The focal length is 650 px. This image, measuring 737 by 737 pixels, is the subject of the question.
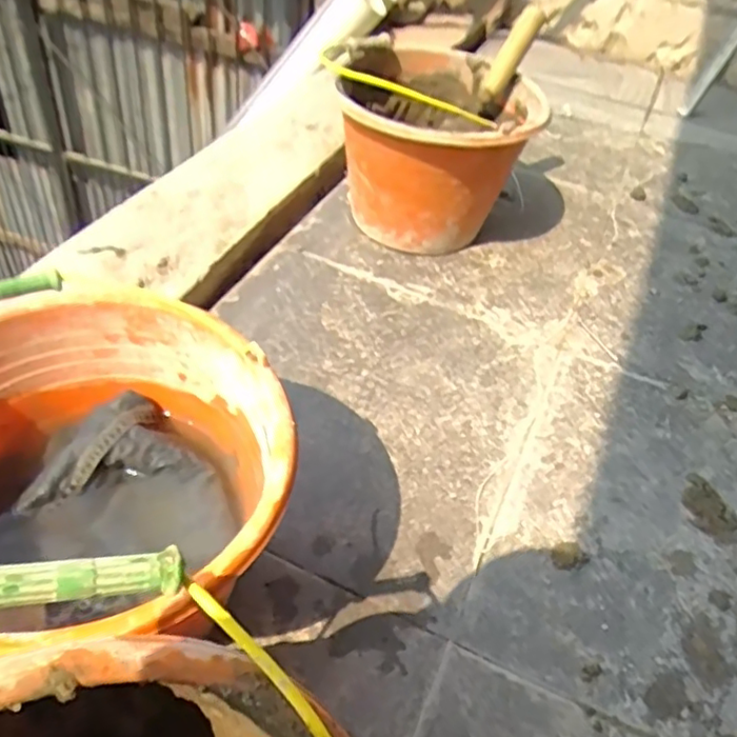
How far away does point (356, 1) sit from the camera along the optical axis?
1274 millimetres

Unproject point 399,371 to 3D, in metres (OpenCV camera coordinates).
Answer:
(0.036, 0.003, 0.747)

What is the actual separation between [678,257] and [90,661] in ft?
3.06

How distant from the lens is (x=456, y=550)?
1.975ft

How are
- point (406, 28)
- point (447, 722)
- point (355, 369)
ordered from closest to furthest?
point (447, 722)
point (355, 369)
point (406, 28)

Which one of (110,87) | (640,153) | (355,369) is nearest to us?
(355,369)

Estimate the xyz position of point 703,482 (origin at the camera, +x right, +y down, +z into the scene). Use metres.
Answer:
(0.348, 0.119, 0.673)

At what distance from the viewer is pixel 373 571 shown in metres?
0.58

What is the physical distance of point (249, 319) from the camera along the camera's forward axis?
2.521 ft

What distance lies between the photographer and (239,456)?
532 millimetres

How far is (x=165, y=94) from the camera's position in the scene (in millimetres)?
2256

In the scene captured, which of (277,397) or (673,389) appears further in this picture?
(673,389)

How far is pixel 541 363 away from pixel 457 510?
23.6 centimetres

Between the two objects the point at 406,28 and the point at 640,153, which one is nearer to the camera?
the point at 640,153

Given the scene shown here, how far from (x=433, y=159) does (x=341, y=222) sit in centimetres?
22.1

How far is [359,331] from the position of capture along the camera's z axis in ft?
2.58

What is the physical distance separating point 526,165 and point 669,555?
2.330ft

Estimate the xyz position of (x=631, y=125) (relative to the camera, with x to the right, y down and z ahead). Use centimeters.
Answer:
(49.0, -45.2, 121.0)

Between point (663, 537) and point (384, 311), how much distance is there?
0.40 metres

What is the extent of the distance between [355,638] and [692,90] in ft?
4.10

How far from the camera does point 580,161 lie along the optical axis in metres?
1.10

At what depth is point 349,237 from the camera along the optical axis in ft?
2.99

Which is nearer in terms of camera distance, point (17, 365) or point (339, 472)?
point (17, 365)
